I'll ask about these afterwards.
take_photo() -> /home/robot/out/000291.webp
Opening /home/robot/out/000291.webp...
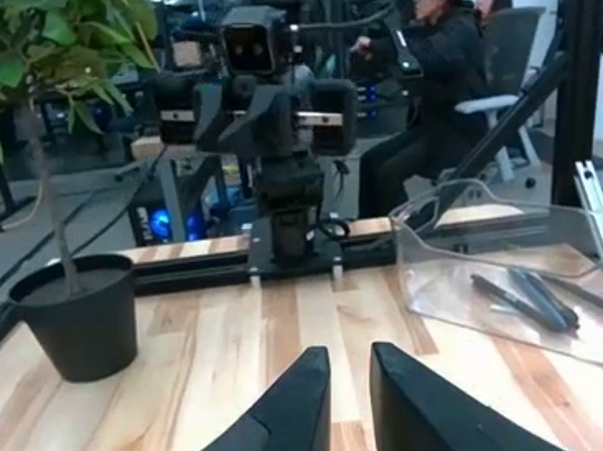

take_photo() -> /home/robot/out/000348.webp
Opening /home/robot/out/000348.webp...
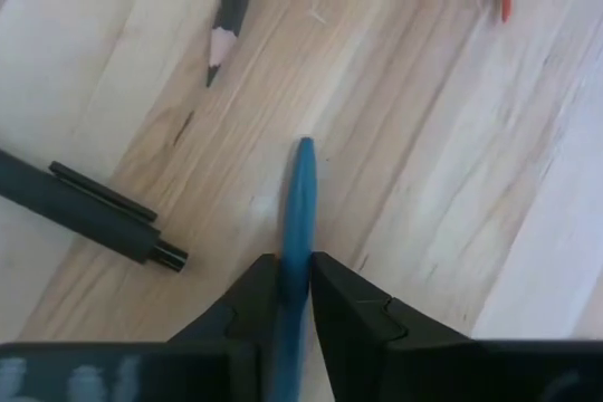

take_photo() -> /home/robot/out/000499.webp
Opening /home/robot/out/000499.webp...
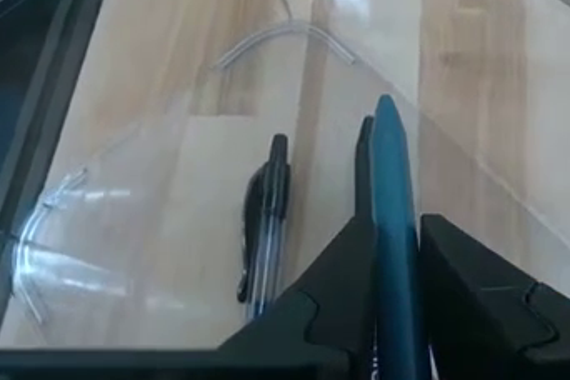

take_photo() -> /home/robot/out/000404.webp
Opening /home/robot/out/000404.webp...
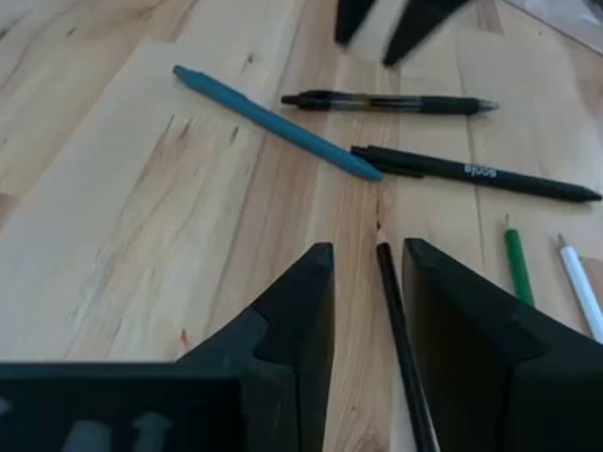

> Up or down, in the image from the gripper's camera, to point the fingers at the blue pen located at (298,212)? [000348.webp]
up
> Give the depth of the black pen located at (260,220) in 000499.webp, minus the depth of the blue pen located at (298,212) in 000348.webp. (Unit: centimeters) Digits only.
7
